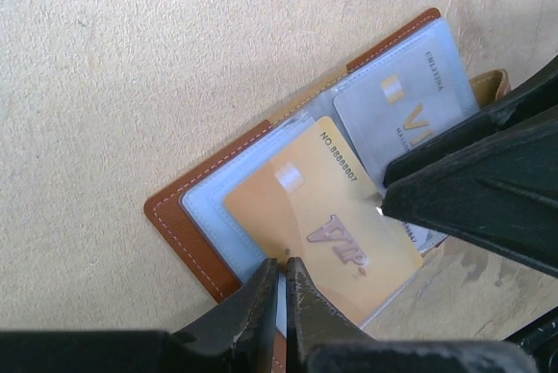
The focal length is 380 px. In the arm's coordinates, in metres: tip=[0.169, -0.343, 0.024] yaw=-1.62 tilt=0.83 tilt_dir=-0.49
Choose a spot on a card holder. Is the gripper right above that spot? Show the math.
Card holder: at (165, 213)
Going straight down, the gripper lands at: (270, 258)
Offset right in the image ≈ -0.042 m
Offset up in the image ≈ 0.022 m
Image right, in the arm's axes = (cos(yaw), sin(yaw)) = (cos(-1.62), sin(-1.62)) = (-0.049, -0.999)
Image up, in the arm's axes = (-sin(yaw), cos(yaw)) = (0.999, -0.049)
Move = offset right · image right + offset up · image up = -0.042 · (-0.049, -0.999) + 0.022 · (0.999, -0.049) = (0.024, 0.041) m
New position = tip + move = (0.169, -0.343) + (0.024, 0.041) = (0.193, -0.302) m
Length of the move = √(0.024² + 0.041²) = 0.048 m
Lined up (within 0.02 m)? 0.048 ≥ 0.02, so no
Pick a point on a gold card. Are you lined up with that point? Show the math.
Gold card: at (307, 206)
Going straight down, the gripper lands at: (270, 258)
Offset right in the image ≈ 0.011 m
Offset up in the image ≈ 0.023 m
Image right, in the arm's axes = (cos(yaw), sin(yaw)) = (cos(-1.62), sin(-1.62)) = (-0.049, -0.999)
Image up, in the arm's axes = (-sin(yaw), cos(yaw)) = (0.999, -0.049)
Move = offset right · image right + offset up · image up = 0.011 · (-0.049, -0.999) + 0.023 · (0.999, -0.049) = (0.022, -0.012) m
New position = tip + move = (0.169, -0.343) + (0.022, -0.012) = (0.191, -0.355) m
Length of the move = √(0.022² + (-0.012)²) = 0.025 m
Lined up (within 0.02 m)? 0.025 ≥ 0.02, so no
